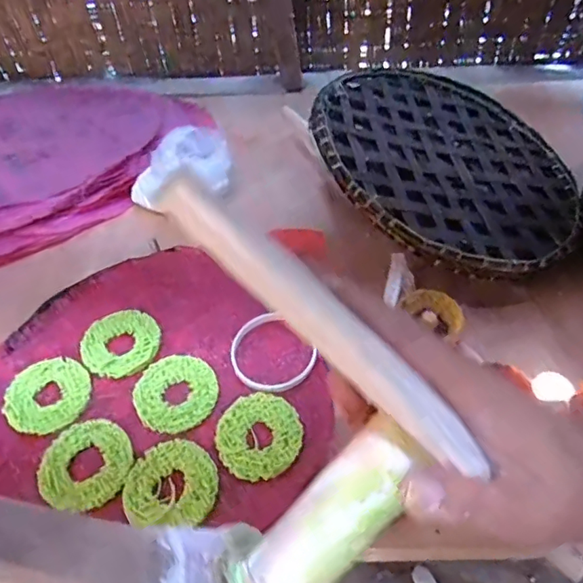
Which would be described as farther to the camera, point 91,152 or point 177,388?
point 91,152

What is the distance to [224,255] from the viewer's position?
2.007ft

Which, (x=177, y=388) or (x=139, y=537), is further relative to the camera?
(x=177, y=388)

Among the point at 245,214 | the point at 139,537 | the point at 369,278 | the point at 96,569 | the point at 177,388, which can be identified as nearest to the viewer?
the point at 96,569

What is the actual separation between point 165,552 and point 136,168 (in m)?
0.607

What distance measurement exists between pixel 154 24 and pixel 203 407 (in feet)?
2.664

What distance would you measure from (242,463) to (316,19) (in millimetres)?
868

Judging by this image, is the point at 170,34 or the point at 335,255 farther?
the point at 170,34

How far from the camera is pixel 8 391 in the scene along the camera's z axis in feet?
1.628

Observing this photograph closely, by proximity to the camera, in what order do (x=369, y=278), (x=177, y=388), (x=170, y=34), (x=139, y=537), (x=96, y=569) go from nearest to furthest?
(x=96, y=569) < (x=139, y=537) < (x=177, y=388) < (x=369, y=278) < (x=170, y=34)

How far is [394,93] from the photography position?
2.205 feet

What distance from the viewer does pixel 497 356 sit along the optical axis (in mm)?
520

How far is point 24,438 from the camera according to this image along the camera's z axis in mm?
472

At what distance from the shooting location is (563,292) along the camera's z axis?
0.570m

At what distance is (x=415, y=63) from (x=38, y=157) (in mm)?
729

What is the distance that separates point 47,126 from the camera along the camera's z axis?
2.606 ft

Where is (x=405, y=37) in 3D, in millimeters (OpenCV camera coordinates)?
(222, -497, 1002)

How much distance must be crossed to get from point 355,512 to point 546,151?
63.4 centimetres

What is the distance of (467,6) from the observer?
0.949 meters

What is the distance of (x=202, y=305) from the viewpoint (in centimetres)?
56.6

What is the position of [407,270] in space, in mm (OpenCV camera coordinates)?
(131, -24, 582)

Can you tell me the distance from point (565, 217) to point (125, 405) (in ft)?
1.719

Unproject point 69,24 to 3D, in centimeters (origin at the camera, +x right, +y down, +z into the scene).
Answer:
(-42.0, -50.5, 96.8)
